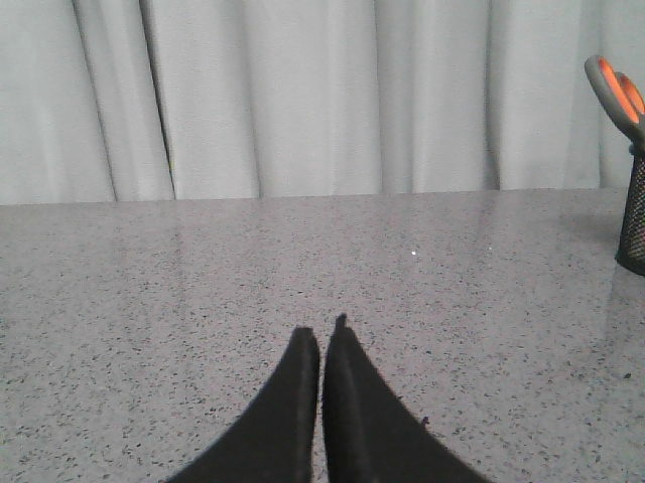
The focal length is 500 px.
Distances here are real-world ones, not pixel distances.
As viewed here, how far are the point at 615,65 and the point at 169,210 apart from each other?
0.589 metres

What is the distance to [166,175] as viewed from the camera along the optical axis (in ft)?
2.029

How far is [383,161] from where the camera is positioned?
64.0 cm

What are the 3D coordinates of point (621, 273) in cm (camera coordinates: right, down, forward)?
(23.9, 4.1, 40.2)

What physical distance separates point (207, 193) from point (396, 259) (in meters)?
0.291

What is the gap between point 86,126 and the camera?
595 millimetres

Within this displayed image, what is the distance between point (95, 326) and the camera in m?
0.343

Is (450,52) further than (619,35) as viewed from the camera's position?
No

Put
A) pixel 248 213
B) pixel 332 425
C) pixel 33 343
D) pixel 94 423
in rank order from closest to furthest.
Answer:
1. pixel 332 425
2. pixel 94 423
3. pixel 33 343
4. pixel 248 213

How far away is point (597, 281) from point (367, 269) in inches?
7.01

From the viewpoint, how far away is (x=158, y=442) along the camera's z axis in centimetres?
23.9

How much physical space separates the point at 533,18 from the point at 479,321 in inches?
16.39

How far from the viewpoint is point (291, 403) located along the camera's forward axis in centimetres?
8.0

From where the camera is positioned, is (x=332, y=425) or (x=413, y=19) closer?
(x=332, y=425)

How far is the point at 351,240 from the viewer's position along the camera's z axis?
482 mm

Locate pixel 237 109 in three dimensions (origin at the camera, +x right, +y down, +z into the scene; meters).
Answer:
(-0.103, -0.135, 0.596)

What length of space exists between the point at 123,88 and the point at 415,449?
591mm

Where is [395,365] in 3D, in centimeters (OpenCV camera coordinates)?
(4.2, 8.4, 28.9)

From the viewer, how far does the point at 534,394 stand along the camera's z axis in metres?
0.263

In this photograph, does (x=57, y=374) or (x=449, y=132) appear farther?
(x=449, y=132)

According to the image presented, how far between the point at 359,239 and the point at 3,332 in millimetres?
296

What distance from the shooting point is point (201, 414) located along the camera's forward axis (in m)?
0.256

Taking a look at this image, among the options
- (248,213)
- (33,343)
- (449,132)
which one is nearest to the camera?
(33,343)
